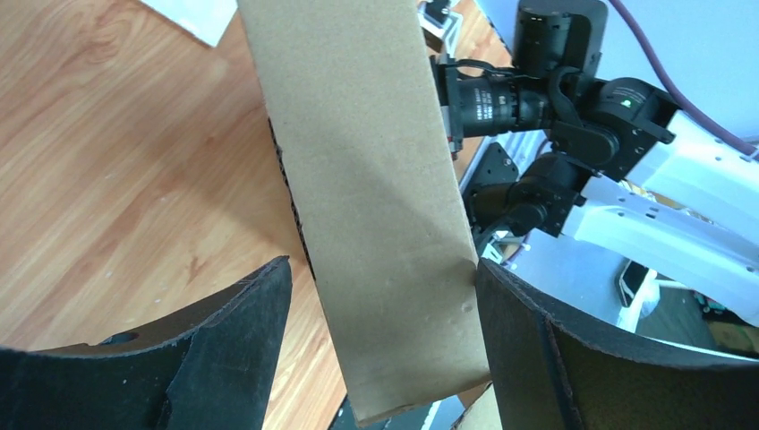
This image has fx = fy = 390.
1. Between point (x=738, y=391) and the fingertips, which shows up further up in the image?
The fingertips.
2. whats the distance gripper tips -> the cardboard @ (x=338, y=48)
About 3.1 inches.
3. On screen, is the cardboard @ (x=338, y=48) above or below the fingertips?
Above.
